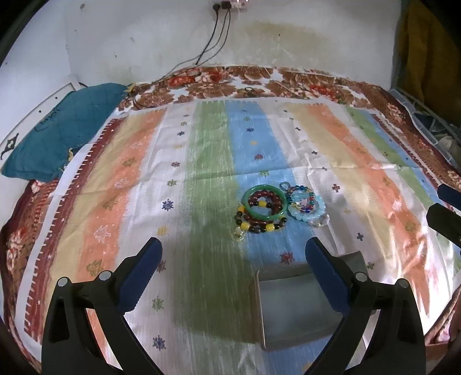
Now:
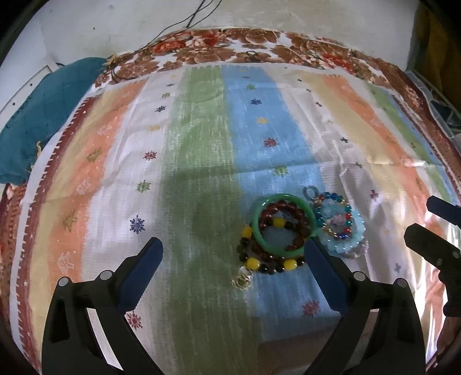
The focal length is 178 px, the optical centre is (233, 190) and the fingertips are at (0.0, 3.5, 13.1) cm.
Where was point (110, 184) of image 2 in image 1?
[146, 180]
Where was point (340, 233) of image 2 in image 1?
[305, 208]
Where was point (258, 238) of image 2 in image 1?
[248, 210]
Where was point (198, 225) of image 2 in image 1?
[209, 205]
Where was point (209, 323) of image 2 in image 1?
[214, 262]
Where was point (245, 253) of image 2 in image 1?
[240, 219]
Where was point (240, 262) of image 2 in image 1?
[236, 225]
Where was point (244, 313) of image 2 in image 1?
[238, 256]
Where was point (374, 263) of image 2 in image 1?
[337, 231]
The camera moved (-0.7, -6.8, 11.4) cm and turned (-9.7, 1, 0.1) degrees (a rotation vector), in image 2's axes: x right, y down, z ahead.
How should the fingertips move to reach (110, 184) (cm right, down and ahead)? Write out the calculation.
In image 1: (146, 180)
Lens distortion: large, but it mostly cancels out here
Corrected for the turn = (146, 180) rotated by (9.7, -1, -0.1) degrees = (140, 149)
Parallax in y = 149 - 184 = -35 px
Pixels from centre = 149 - 190 = -41 px
Depth = (focal length * move down - pixels from centre * move ahead) / parallax = (178 * (-6.8) - (-41) * 11.4) / (-35) = (-1210.4 - (-467.4)) / (-35) = -743 / (-35) = 21.2 cm
Right of the camera: about -17.9 cm
Down from the camera: about -0.9 cm
From the fingertips = (right, down, depth) - fingertips = (-17.9, -0.9, 21.2) - (0.0, 3.5, 13.1) = (-17.9, -4.4, 8.1) cm
If I closed now, would that point be between the fingertips? no
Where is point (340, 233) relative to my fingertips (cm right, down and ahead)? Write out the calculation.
In image 1: (305, 208)
Lens distortion: too large to triangulate
Depth: about 17.6 cm
Right of the camera: about 12.6 cm
Down from the camera: about 5.0 cm
From the fingertips = (right, down, depth) - fingertips = (12.6, 5.0, 17.6) - (0.0, 3.5, 13.1) = (12.6, 1.5, 4.5) cm
If I closed now, would that point be between the fingertips? no
